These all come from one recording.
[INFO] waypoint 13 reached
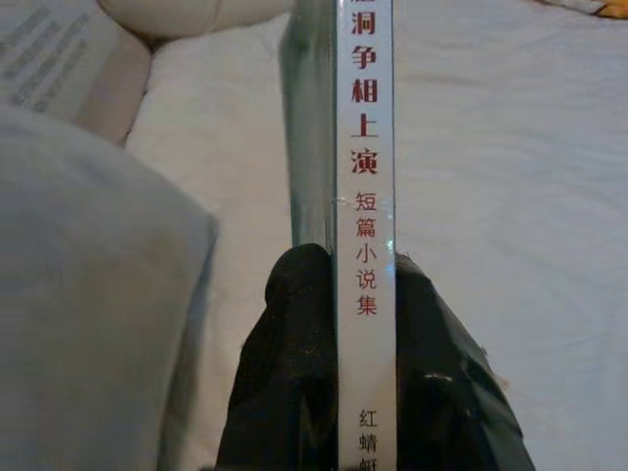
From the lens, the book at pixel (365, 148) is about 0.07 metres away.
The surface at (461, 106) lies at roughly 0.51 metres from the camera.
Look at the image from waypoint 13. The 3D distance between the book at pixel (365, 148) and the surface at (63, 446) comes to 0.19 metres.
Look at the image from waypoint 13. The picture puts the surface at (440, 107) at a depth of 0.51 metres.
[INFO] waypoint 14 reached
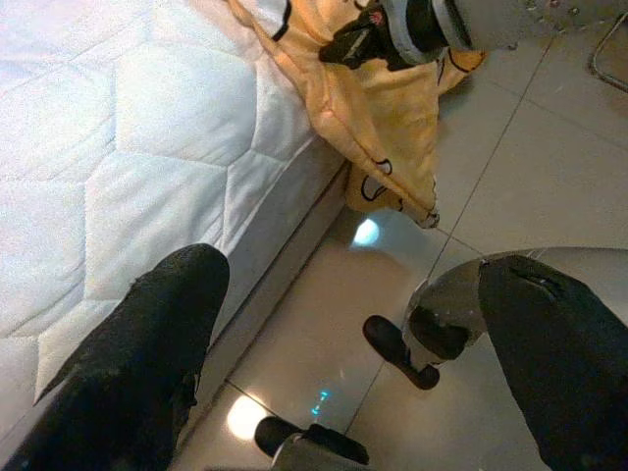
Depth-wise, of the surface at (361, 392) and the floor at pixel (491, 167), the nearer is the surface at (361, 392).
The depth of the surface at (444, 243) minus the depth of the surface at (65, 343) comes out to 0.67 metres.
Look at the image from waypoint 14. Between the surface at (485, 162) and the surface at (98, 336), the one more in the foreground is the surface at (98, 336).
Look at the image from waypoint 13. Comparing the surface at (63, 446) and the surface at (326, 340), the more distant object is the surface at (63, 446).
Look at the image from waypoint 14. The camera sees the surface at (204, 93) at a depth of 0.35 metres.
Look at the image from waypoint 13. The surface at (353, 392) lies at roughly 0.06 metres from the camera.
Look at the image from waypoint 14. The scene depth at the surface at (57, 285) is 0.28 metres.
